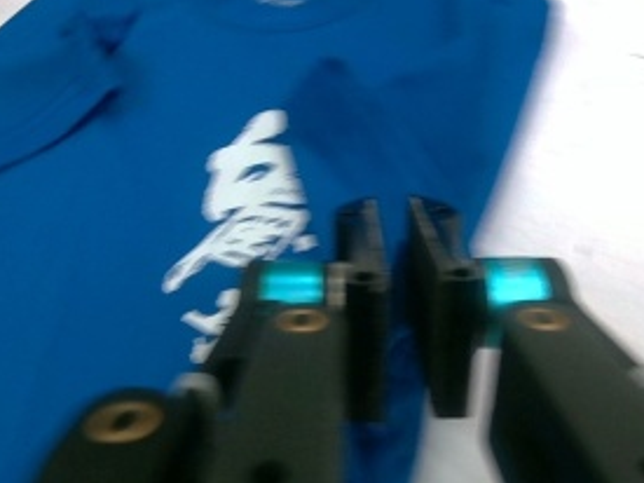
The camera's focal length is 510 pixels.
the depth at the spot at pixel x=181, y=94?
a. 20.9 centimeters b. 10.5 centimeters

a

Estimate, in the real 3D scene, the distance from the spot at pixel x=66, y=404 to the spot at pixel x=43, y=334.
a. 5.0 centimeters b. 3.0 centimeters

b

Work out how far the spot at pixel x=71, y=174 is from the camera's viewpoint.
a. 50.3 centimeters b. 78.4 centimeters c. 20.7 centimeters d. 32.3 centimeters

c

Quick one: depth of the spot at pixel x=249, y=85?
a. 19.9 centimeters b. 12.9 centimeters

a

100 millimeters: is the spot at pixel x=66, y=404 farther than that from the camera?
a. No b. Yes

b

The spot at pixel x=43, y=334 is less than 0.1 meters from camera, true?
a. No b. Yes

a

